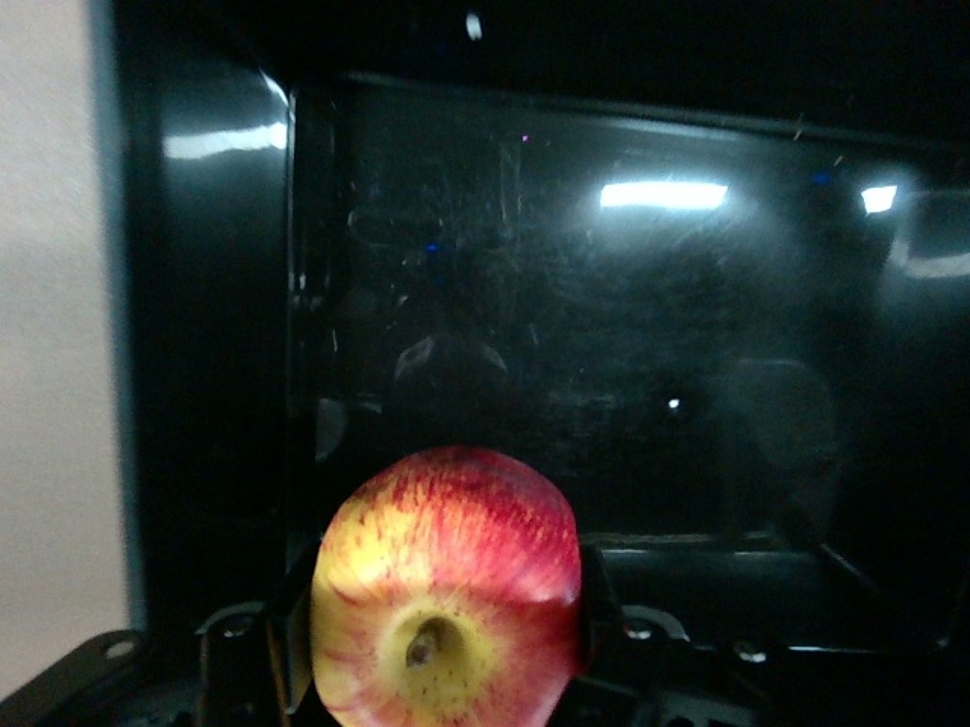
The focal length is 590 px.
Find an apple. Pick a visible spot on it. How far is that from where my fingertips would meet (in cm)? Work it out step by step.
Where the fingertips would meet: at (453, 592), depth ≈ 16.4 cm
Apple: at (446, 591), depth ≈ 12.8 cm
Forward = object depth - fingertip depth = 12.8 - 16.4 = -3.6 cm
Right of the fingertips ≈ 0.1 cm
Down from the fingertips ≈ -1.4 cm
Straight-line distance = sqrt(forward^2 + right^2 + down^2) = sqrt((-3.6)^2 + 0.1^2 + (-1.4)^2) = 3.9 cm
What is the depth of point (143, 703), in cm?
10.2
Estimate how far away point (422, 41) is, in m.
0.179
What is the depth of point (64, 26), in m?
0.191
